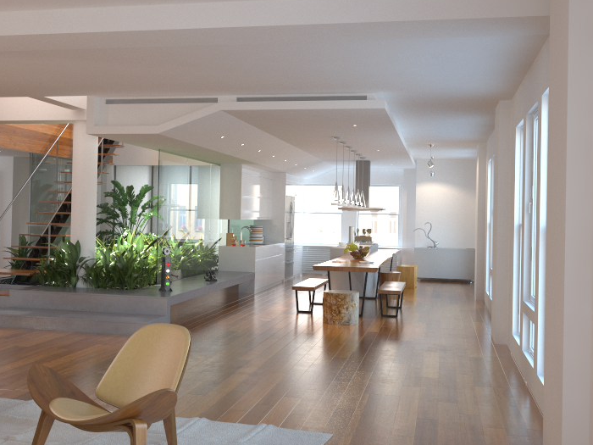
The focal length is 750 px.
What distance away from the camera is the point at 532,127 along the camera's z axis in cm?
683

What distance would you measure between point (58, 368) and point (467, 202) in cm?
1209

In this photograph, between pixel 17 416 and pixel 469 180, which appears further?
pixel 469 180

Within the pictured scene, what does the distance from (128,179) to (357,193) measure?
4401mm

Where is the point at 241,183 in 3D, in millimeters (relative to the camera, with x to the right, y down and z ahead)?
(-981, -688, 13212)

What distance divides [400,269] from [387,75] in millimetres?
8194

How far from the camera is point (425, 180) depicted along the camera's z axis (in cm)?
1710

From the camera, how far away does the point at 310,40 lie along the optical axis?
210 inches

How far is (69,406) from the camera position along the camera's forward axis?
151 inches

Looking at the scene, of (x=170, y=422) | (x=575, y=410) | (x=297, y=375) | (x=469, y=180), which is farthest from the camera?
(x=469, y=180)

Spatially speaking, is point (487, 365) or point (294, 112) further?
point (294, 112)

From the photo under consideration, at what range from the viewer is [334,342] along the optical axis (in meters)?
8.23

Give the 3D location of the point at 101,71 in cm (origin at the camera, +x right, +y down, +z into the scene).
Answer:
(-186, -144, 706)

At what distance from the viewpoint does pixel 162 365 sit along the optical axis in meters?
4.15

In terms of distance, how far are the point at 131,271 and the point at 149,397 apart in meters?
6.42

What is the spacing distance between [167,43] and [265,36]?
0.78m

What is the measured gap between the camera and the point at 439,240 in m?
17.1

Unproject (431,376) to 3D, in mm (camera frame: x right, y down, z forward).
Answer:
(1173, 1340, 6613)

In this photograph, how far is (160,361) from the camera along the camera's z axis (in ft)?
13.7

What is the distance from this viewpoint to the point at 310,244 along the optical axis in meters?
18.2

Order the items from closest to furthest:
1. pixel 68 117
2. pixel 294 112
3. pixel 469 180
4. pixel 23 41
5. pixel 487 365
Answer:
1. pixel 23 41
2. pixel 487 365
3. pixel 294 112
4. pixel 68 117
5. pixel 469 180

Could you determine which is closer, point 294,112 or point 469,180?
point 294,112

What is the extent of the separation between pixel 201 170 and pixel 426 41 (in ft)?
23.3
